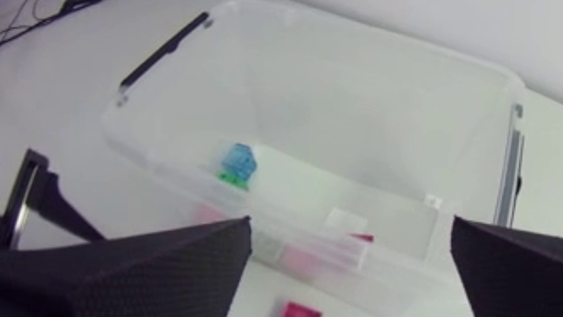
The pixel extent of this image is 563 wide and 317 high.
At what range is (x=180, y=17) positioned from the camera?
0.68 meters

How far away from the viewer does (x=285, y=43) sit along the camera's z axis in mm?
353

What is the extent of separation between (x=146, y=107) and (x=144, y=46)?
1.281 ft

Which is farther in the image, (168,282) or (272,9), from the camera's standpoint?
(272,9)

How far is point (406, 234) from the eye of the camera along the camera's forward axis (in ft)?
1.22

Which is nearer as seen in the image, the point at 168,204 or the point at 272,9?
the point at 272,9

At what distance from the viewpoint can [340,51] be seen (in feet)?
1.09

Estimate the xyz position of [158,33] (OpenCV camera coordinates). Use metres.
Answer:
(-0.231, -0.220, 0.653)

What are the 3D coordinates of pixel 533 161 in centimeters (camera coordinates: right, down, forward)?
(31.0, 0.9, 40.7)

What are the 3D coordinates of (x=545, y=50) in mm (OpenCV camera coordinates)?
(373, -154, 442)

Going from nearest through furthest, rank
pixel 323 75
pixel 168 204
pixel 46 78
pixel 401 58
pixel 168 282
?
1. pixel 168 282
2. pixel 401 58
3. pixel 323 75
4. pixel 168 204
5. pixel 46 78

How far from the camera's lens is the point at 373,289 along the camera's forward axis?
1.063 feet

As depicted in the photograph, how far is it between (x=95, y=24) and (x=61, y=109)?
25.1cm

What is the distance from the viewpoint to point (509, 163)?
8.72 inches

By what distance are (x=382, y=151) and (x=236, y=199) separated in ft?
0.71

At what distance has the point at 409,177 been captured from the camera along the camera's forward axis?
0.40 m

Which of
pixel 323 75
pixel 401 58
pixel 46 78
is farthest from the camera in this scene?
pixel 46 78

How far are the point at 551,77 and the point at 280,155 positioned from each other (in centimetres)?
41.4

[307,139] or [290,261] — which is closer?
[290,261]

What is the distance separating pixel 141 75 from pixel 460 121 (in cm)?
27.0

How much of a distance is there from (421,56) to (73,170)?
0.45 m

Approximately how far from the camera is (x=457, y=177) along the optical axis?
13.97 inches

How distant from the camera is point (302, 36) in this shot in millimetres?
340
